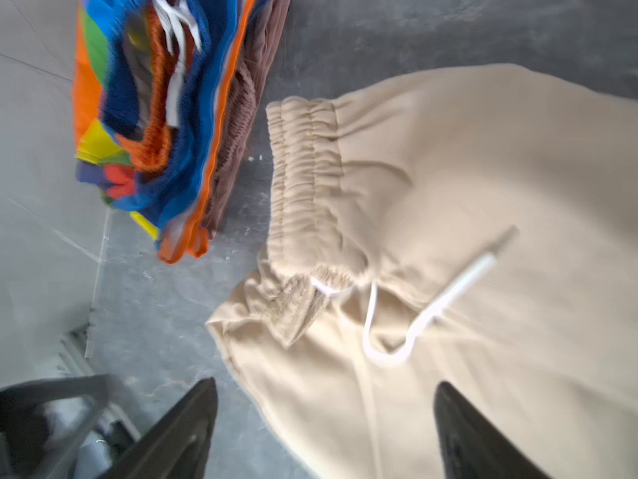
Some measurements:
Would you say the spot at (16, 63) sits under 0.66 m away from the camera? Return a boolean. true
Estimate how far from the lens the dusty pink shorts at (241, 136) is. 0.288 m
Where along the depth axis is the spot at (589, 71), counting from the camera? 0.163 m
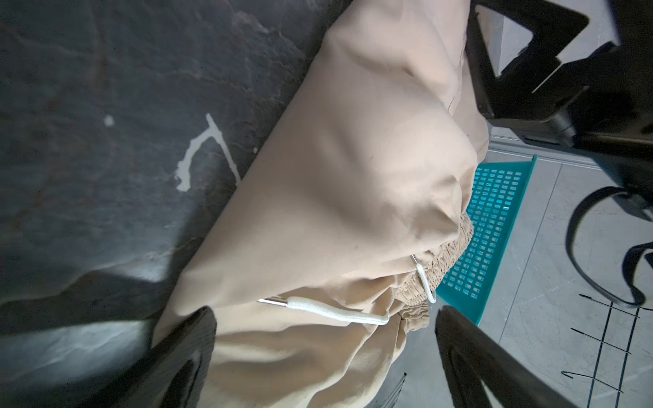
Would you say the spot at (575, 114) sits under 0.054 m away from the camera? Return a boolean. false
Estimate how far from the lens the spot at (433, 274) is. 0.218 m
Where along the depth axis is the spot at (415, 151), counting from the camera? 0.103 m
